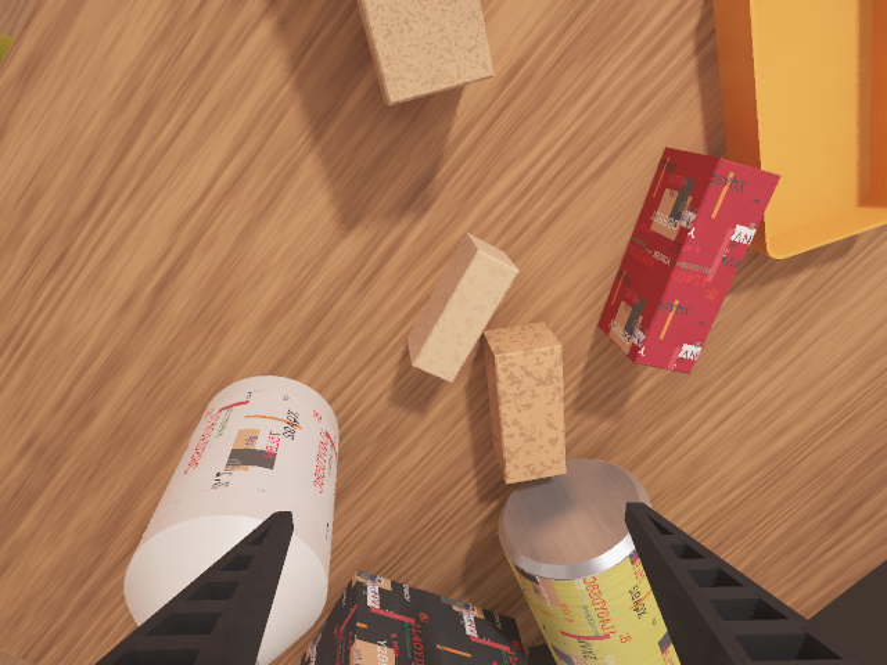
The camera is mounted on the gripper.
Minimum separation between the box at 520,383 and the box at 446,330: 1.1 centimeters
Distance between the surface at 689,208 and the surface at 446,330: 10.6 centimeters
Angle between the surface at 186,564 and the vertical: 36 degrees
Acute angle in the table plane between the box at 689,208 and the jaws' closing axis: 74 degrees
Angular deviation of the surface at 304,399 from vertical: 1 degree
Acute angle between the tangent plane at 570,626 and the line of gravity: 55 degrees
